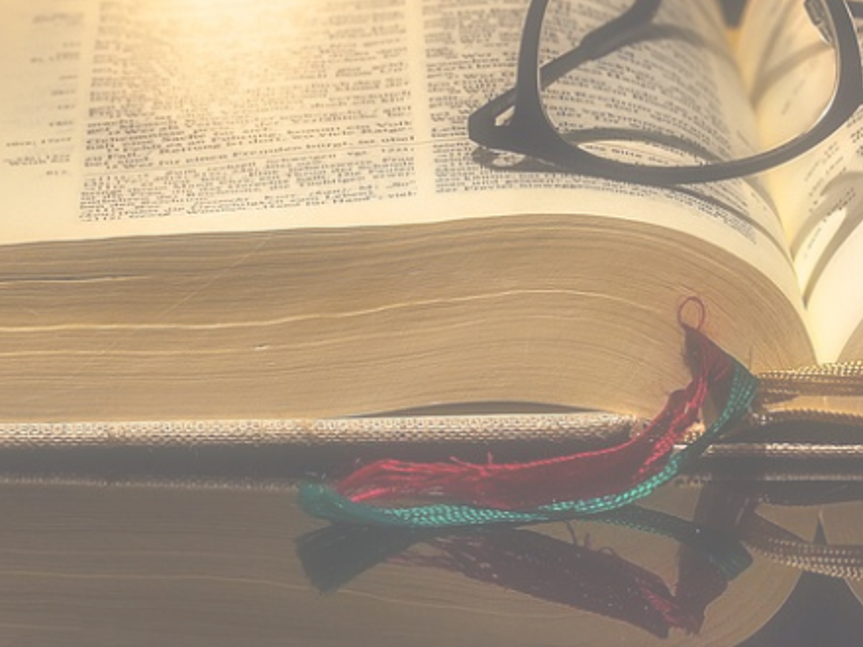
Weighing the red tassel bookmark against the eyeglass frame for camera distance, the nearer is the red tassel bookmark.
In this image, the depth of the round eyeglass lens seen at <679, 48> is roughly 56.6 centimetres.
